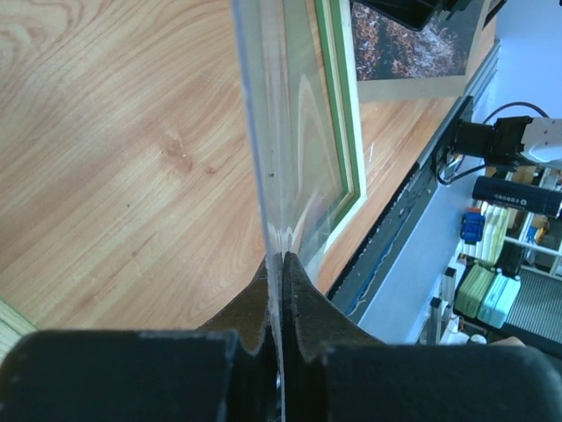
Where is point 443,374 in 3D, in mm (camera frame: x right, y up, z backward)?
(14, -14, -32)

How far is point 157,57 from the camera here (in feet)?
0.712

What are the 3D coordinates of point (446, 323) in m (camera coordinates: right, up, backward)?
(0.487, -0.332, -1.103)

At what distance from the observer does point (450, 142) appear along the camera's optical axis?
2.336ft

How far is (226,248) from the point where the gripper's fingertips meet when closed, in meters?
0.165

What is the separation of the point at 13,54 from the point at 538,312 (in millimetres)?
4876

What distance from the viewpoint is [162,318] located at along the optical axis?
272 mm

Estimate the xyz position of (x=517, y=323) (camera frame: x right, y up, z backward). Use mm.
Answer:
(2512, -1197, -3953)

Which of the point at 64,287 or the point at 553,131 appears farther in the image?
the point at 553,131

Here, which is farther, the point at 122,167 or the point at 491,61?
the point at 491,61

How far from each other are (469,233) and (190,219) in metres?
0.964

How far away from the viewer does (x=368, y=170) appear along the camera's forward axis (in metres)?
0.479

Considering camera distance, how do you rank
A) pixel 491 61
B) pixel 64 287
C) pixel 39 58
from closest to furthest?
pixel 39 58 < pixel 64 287 < pixel 491 61

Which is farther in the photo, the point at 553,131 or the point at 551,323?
the point at 551,323

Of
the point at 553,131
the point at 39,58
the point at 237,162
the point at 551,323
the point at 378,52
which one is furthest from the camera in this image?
the point at 551,323

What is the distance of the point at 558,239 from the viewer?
157.38 inches

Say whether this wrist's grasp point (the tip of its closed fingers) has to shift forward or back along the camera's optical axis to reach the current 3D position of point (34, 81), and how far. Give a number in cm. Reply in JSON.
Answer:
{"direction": "forward", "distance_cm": 2.4}

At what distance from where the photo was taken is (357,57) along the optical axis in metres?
0.378

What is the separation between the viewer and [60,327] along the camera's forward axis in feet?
0.702

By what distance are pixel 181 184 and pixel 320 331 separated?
7.84 inches

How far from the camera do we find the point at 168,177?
245 millimetres

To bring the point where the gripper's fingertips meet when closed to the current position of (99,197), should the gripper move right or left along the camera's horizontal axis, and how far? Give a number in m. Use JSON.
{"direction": "left", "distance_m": 0.101}

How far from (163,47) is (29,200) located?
10.9 cm

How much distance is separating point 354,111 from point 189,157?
187 millimetres

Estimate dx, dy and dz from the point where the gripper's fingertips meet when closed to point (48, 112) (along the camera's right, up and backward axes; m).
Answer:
(-0.111, 0.066, -0.032)

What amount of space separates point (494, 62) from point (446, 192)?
13.21 inches

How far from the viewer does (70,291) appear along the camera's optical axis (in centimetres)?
21.3
